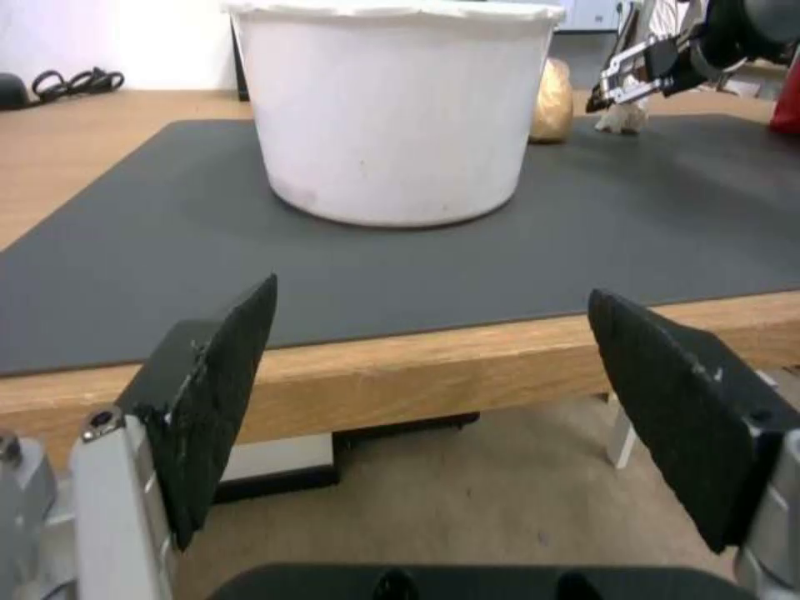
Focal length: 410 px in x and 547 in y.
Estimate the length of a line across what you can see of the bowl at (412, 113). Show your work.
Real size ≈ 18.2 cm
Edges: (253, 113), (533, 113)
Apparent size = 533 - 253 = 280 px
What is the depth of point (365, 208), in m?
0.25
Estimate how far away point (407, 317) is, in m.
0.19
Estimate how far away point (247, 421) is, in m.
0.16
